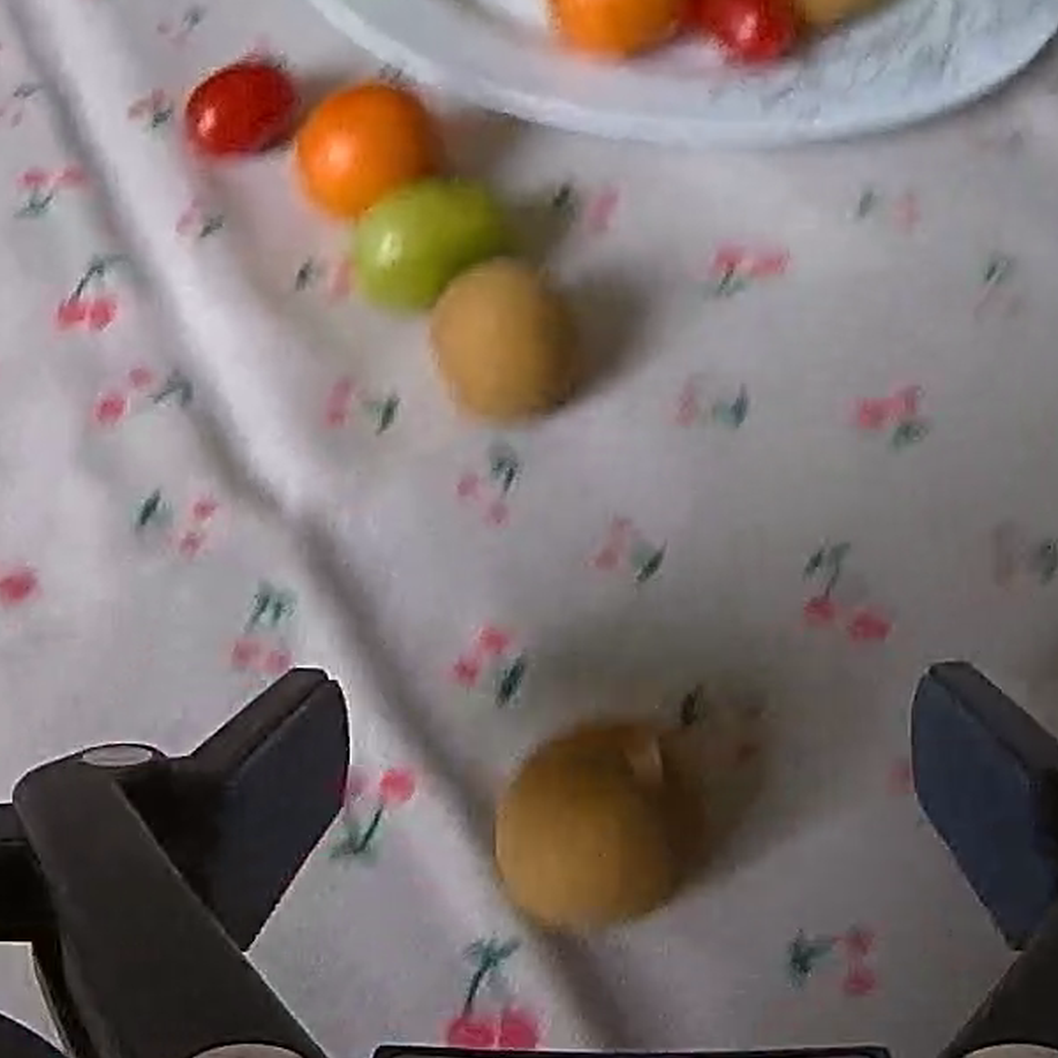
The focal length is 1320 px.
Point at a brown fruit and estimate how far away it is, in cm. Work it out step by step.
Position in the image: (500, 338)
Endpoints: (473, 269), (535, 417)
Apparent size = sqrt((535 - 473)^2 + (417 - 269)^2) = 160 px
Actual size: about 2.7 cm
Distance from the camera = focal length * actual size / apparent size = 1320 * 2.7 / 160 = 22.3 cm
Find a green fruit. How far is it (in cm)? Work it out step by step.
Position in the image: (428, 242)
Endpoints: (357, 288), (492, 194)
Apparent size = sqrt((492 - 357)^2 + (288 - 194)^2) = 165 px
Actual size: about 3.0 cm
Distance from the camera = focal length * actual size / apparent size = 1320 * 3.0 / 165 = 24.0 cm
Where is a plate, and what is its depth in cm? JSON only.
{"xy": [954, 75], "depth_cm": 28.5}
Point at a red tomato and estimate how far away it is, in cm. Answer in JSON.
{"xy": [242, 108], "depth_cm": 26.2}
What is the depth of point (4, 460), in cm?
21.4
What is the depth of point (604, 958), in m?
0.17
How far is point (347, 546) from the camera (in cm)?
20.8
